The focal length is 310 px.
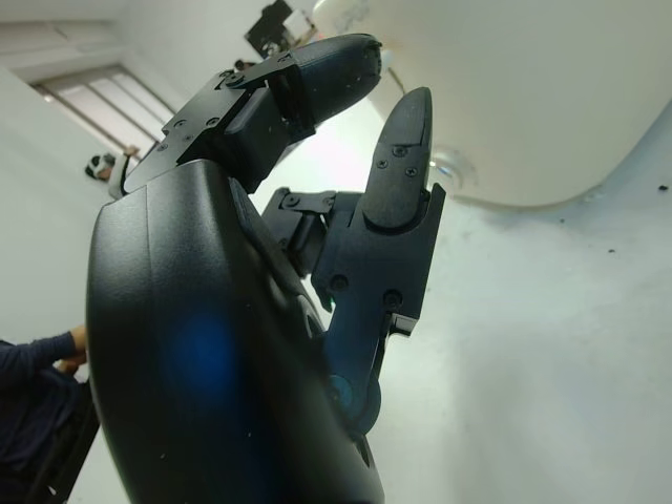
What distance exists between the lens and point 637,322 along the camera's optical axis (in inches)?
5.00

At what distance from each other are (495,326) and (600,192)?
0.095 metres

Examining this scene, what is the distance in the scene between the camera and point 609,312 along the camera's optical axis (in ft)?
0.445

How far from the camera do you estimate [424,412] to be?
0.160 m

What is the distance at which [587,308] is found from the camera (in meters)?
0.142

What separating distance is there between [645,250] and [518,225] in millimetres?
59

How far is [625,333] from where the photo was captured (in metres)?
0.128

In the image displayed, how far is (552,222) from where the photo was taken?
6.99 inches

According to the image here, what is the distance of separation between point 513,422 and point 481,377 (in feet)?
0.074

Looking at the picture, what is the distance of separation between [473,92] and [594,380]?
0.449ft

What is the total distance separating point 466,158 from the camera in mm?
176

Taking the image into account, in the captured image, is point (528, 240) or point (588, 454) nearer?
point (588, 454)

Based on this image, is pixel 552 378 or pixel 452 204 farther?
pixel 452 204

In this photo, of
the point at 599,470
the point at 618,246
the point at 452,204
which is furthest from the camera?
the point at 452,204

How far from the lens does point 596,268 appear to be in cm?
14.9

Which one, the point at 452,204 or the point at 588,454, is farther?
the point at 452,204

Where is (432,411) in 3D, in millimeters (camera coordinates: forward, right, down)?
(158, 53, 85)

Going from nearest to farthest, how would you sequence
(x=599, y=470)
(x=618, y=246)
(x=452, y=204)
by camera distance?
(x=599, y=470) < (x=618, y=246) < (x=452, y=204)

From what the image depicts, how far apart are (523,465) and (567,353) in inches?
2.01

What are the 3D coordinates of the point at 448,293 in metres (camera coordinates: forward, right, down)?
(0.192, 0.075, 0.030)

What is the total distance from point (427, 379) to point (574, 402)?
0.212 ft

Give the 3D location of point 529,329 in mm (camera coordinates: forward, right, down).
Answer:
(152, 99, 42)

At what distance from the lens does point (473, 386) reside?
0.153 m
